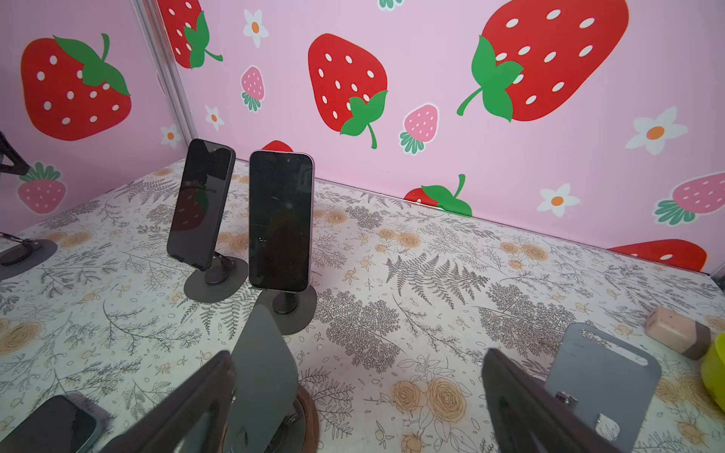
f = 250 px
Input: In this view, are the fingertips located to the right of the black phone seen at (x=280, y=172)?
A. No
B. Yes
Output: B
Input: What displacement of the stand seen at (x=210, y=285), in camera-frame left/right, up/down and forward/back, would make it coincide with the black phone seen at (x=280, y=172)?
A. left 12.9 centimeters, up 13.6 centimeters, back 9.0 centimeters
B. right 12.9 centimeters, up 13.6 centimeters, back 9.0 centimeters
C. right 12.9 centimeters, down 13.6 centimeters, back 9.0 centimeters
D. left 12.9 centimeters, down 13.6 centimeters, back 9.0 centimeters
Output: B
